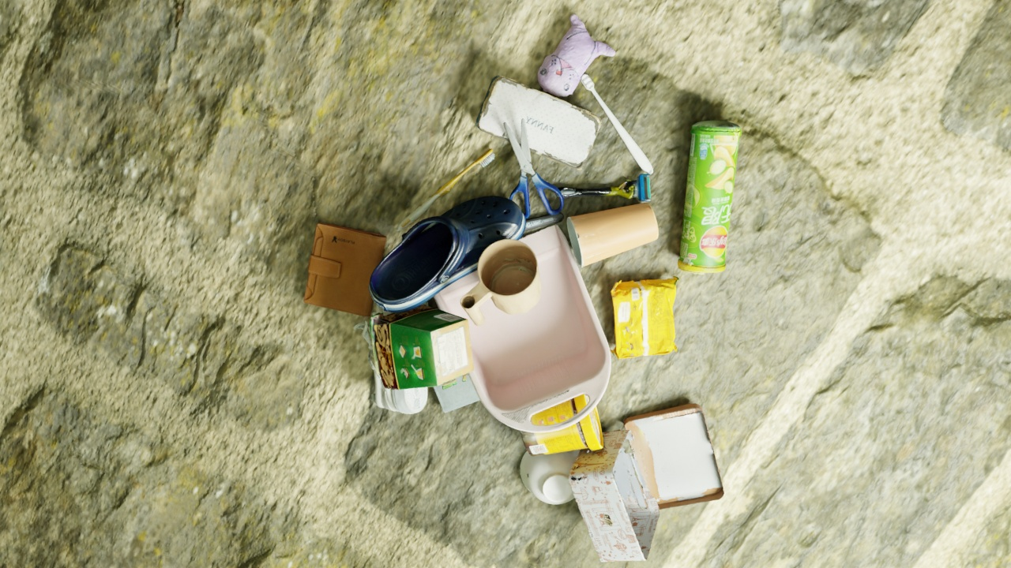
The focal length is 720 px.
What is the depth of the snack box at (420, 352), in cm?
103.8
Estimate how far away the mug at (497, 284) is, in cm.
103.2
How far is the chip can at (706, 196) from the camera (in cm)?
107.1
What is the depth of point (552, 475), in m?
1.166
